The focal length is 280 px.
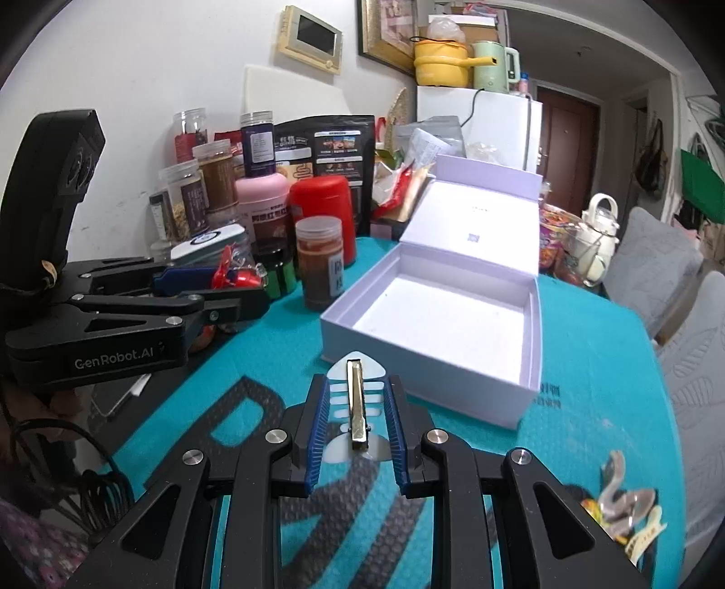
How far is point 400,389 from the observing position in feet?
0.353

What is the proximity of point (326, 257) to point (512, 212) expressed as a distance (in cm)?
34.9

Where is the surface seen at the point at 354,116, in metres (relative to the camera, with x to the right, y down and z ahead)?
(-0.003, -0.363, 0.435)

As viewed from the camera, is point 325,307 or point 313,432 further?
point 325,307

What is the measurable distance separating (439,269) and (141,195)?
494 millimetres

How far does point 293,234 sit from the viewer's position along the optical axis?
474 mm

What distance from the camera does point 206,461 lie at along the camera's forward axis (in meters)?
0.063

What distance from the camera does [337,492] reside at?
7.34 inches

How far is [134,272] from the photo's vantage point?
0.430 ft

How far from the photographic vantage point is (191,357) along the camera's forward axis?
1.013ft

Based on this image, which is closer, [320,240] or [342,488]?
[342,488]

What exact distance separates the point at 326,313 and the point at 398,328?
107 millimetres

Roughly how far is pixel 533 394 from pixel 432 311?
19.7 centimetres

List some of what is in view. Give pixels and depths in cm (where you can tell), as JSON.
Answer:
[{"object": "box", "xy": [425, 384], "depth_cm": 24.9}, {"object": "white teapot", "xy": [598, 240]}, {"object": "red propeller", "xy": [237, 274], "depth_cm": 15.4}, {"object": "white fish-shaped hair clip", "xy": [358, 403], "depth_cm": 11.2}]

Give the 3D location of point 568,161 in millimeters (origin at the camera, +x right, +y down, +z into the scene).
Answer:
(2750, -1909, 2439)

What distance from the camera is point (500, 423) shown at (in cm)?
22.4

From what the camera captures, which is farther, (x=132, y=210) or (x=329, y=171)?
(x=329, y=171)

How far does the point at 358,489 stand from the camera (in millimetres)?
188
